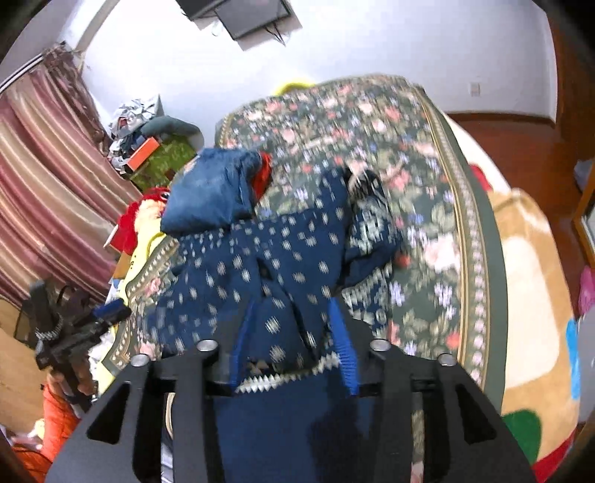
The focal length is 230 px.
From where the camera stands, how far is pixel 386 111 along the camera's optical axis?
1.583ft

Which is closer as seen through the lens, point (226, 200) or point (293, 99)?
point (226, 200)

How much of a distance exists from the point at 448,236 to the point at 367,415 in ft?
0.814

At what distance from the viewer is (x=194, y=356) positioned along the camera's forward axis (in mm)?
69

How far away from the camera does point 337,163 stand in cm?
40.1

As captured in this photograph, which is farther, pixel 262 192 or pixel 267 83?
pixel 267 83

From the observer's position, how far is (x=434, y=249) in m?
0.265

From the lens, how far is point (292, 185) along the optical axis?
1.401 ft

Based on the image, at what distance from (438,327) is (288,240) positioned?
21.2cm

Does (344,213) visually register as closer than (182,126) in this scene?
Yes

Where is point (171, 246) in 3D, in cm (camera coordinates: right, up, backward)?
(-31.3, -0.2, -54.8)

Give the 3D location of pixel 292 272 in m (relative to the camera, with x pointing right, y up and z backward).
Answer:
(0.002, -0.030, -0.252)

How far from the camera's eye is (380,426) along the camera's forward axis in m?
0.042

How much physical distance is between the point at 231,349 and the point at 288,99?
83.0cm

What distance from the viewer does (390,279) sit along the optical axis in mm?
255

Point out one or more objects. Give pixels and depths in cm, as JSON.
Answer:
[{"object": "navy printed garment", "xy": [283, 256], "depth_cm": 27.4}, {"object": "bed", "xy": [480, 238], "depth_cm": 22.9}]

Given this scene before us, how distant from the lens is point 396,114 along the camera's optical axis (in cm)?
47.6

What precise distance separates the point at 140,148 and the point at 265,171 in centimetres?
132.5
